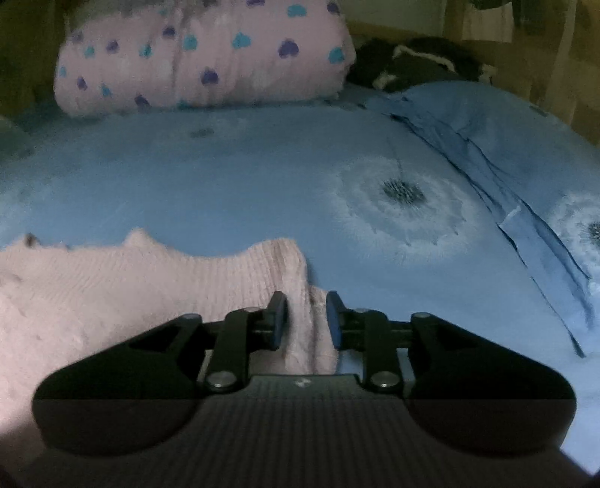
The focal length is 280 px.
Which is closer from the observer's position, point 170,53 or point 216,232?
point 216,232

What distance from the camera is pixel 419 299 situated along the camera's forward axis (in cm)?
19.2

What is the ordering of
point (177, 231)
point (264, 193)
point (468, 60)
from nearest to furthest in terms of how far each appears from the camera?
point (177, 231) < point (264, 193) < point (468, 60)

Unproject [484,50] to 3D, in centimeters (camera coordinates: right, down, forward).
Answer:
(68.9, -69.7, 72.5)

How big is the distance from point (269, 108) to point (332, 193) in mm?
399

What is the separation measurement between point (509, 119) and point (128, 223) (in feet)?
1.970

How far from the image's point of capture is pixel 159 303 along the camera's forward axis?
0.155 meters

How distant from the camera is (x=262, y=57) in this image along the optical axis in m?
0.521

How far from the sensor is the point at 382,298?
0.194 m

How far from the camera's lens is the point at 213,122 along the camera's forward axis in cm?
52.5

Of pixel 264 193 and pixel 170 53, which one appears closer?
pixel 264 193

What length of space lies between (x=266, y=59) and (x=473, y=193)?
49.7 centimetres

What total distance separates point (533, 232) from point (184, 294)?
13.54 inches

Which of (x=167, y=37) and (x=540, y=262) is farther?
(x=167, y=37)

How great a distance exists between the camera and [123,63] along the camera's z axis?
1.651 feet

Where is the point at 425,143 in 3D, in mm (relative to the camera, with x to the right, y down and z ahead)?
(225, -166, 466)

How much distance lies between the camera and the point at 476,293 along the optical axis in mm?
194

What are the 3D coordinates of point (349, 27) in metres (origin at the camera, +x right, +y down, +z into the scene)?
(0.199, -0.914, 0.986)

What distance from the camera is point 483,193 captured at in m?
0.313

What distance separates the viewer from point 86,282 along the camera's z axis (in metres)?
0.179

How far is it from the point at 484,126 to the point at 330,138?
0.279 metres

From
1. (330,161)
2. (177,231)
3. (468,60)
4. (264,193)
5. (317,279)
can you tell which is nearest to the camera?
(317,279)

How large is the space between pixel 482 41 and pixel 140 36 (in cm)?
116.9
